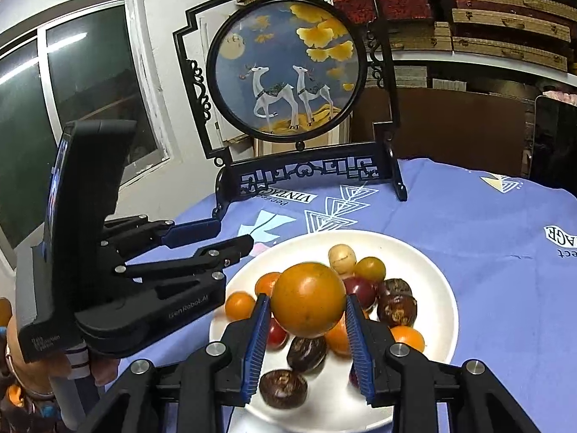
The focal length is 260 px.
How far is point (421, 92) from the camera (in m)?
0.93
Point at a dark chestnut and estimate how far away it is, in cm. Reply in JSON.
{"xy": [281, 388], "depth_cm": 18.9}
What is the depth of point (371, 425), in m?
0.15
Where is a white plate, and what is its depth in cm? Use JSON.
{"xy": [335, 409], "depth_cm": 18.8}
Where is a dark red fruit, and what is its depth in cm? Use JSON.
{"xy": [356, 285], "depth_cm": 25.5}
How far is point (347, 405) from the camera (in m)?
0.19
